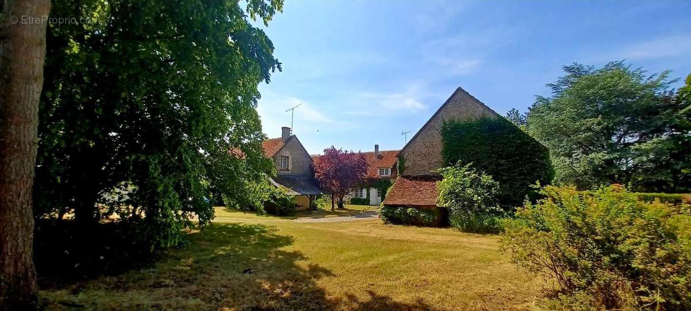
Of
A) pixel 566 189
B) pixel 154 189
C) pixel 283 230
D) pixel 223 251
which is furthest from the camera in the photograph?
pixel 283 230

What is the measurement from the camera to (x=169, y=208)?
624cm

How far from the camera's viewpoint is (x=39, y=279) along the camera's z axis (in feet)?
19.0

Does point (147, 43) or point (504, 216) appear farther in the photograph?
point (504, 216)

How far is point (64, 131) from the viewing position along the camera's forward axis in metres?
5.76

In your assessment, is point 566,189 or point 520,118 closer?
point 566,189

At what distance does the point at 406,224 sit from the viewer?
54.5 feet

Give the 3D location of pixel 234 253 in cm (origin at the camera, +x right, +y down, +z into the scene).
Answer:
(-365, 323, 903)

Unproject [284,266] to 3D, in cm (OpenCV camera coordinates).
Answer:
(-167, 305, 755)

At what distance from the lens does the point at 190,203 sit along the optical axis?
25.1 ft

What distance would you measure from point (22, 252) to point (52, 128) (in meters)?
2.67

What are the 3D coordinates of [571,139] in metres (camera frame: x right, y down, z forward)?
(21.25, -1.49, 25.80)

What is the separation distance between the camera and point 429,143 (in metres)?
20.0

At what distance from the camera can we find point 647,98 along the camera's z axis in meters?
23.3

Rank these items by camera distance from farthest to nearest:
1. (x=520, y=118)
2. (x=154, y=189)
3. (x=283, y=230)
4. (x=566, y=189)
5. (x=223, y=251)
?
1. (x=520, y=118)
2. (x=283, y=230)
3. (x=223, y=251)
4. (x=154, y=189)
5. (x=566, y=189)

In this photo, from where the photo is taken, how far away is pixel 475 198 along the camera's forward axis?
14.6m

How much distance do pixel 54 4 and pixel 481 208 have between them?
17.1 m

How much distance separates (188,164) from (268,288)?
3.52 meters

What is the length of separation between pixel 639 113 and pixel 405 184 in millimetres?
22300

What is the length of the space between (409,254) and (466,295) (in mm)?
3388

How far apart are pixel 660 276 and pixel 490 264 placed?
411 centimetres

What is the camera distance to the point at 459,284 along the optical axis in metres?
6.02
